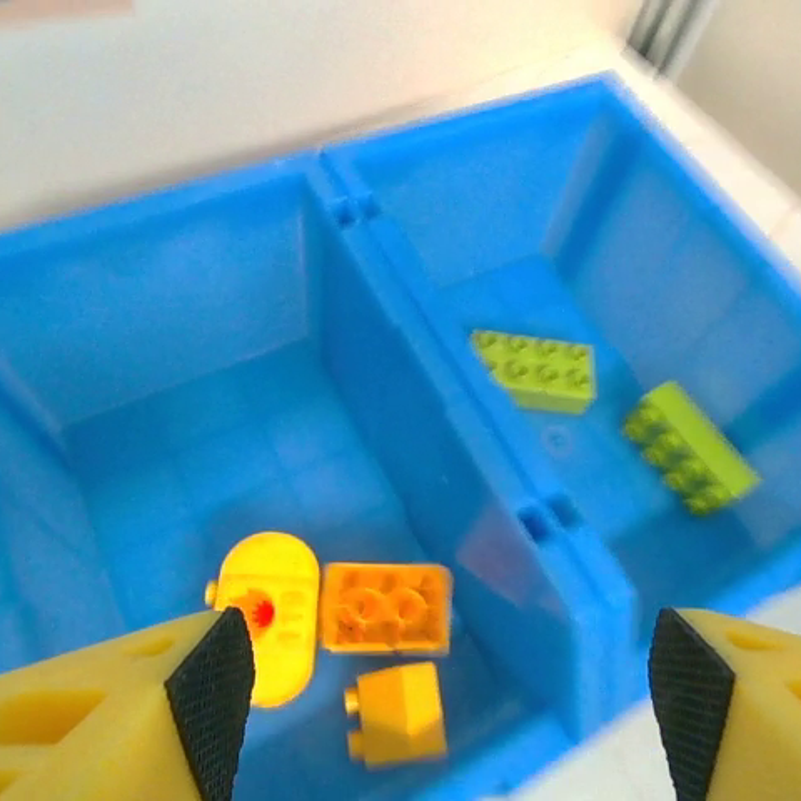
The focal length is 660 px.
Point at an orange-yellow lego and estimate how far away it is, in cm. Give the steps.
Position in the image: (377, 608)
Edge pixels: (321, 607), (449, 610)
Size in the image = sqrt((449 - 321)^2 + (610 - 607)^2) = 128 px
True size: about 5.0 cm
Depth = focal length * true size / size in the image = 660 * 5.0 / 128 = 25.8 cm
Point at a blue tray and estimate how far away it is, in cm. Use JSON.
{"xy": [162, 376], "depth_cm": 30.8}
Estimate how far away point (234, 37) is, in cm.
32.9
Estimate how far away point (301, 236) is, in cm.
27.9
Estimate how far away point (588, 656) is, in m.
0.198
